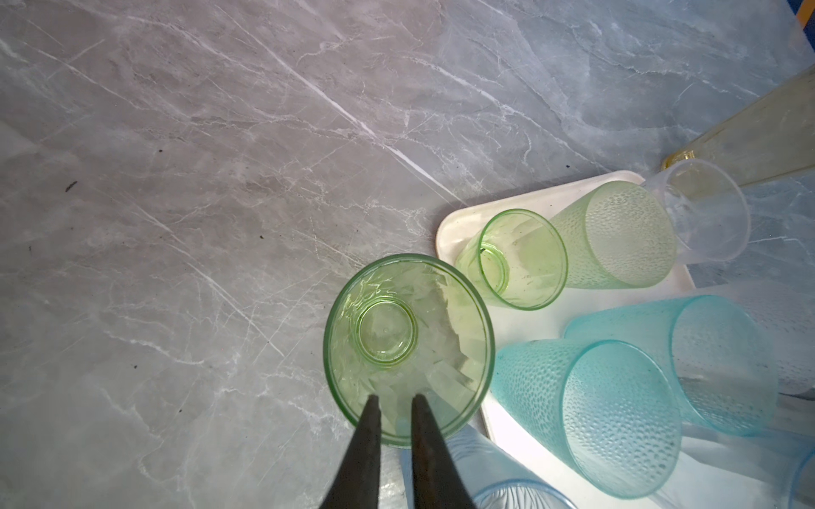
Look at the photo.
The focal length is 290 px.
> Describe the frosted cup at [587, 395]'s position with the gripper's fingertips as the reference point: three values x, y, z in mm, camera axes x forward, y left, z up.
70, -110, -28
